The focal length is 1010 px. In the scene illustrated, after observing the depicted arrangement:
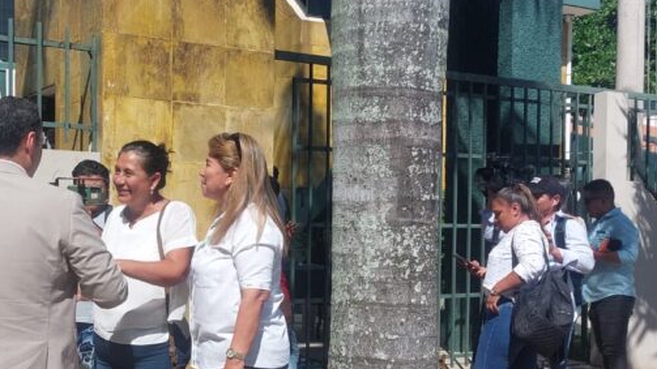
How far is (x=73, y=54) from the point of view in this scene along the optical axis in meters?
6.90

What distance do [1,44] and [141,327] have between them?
3372 millimetres

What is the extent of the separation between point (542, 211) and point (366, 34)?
10.5 ft

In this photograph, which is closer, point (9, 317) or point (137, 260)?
point (9, 317)

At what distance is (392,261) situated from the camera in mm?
3953

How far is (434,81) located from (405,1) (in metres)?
0.33

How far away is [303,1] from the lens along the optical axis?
1217 centimetres

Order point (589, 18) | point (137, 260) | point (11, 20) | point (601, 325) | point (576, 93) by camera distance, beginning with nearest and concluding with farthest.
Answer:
point (137, 260)
point (11, 20)
point (601, 325)
point (576, 93)
point (589, 18)

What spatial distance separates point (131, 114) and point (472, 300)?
3774mm

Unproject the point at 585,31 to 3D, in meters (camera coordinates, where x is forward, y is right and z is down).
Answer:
(34.50, 8.42, -5.00)

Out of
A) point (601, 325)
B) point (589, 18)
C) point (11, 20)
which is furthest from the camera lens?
point (589, 18)

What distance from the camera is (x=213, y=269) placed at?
3882mm

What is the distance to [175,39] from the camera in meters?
6.97

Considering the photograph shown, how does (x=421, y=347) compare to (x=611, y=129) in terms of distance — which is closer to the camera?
(x=421, y=347)

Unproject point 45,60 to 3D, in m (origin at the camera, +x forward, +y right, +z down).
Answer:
(7.30, -2.08, -0.91)

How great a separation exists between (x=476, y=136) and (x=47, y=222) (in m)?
6.35

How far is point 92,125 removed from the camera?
6.62 meters

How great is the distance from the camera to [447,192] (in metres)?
8.65

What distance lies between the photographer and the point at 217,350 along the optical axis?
3.83 m

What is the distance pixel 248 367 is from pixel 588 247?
3638 millimetres

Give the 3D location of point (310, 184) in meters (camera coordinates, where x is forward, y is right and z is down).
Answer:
(7.55, -0.14, 0.00)

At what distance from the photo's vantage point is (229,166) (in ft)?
12.7

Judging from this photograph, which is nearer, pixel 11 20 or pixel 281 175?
pixel 11 20
